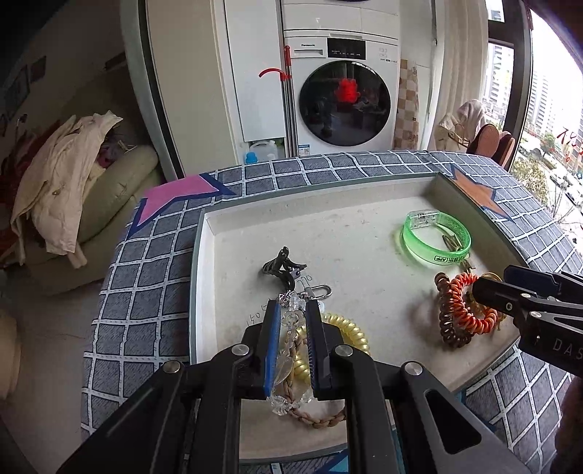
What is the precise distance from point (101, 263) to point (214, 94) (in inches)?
32.31

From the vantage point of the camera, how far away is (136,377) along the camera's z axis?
5.15 inches

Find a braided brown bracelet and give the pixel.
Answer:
(321,416)

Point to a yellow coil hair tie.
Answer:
(346, 327)

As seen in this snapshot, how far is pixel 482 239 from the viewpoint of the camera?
0.612 feet

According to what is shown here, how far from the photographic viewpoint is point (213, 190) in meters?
0.299

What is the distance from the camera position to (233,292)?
181mm

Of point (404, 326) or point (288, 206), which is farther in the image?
point (288, 206)

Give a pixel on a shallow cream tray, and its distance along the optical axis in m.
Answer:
[233,234], 0.228 m

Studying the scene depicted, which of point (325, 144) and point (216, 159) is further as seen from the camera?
point (325, 144)

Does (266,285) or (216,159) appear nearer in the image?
(266,285)

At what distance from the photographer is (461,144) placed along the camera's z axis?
0.721 meters

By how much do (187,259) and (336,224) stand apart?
0.159m

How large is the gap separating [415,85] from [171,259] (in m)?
1.464

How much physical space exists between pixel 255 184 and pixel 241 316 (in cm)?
19.6

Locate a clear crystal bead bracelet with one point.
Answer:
[289, 321]

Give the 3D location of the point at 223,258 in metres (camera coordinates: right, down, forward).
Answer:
(-0.067, 0.009, 0.208)

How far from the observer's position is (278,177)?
0.307 metres

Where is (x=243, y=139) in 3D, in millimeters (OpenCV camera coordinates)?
(-277, -603, 1113)

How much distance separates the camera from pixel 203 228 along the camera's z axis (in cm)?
19.8

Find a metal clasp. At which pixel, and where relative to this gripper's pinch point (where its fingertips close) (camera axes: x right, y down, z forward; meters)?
(318, 291), offset (0.020, -0.002, 0.046)

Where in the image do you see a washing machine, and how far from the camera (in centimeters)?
(343, 95), 92.8 centimeters

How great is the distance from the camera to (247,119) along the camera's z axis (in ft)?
3.407
